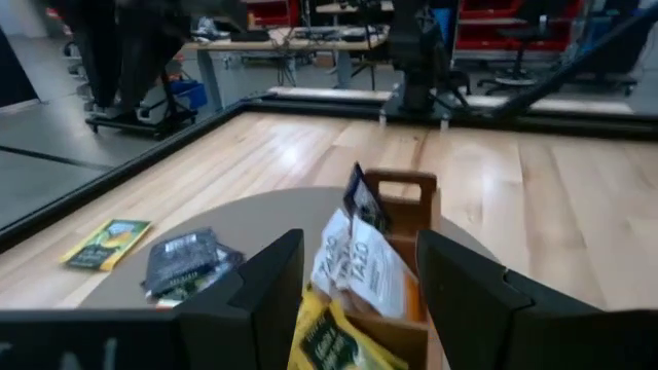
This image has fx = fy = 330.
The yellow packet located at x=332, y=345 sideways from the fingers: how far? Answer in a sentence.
The side-to-side move that centers the gripper on the yellow packet located at x=332, y=345 is 1.0 cm left.

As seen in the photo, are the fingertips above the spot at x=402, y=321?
Yes.

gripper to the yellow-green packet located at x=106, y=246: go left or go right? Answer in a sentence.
To line up with the yellow-green packet located at x=106, y=246, the gripper must shift left.

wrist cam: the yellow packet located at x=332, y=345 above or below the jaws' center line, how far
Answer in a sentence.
Relative to where the jaws point in the wrist view, the yellow packet located at x=332, y=345 is 8.5 cm down.

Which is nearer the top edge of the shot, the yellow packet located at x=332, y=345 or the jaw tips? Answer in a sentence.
The jaw tips are nearer the top of the shot than the yellow packet located at x=332, y=345.

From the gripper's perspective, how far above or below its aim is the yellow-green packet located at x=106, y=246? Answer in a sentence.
In the wrist view, the vertical jog that puts the tool tip in line with the yellow-green packet located at x=106, y=246 is 12.2 cm down.

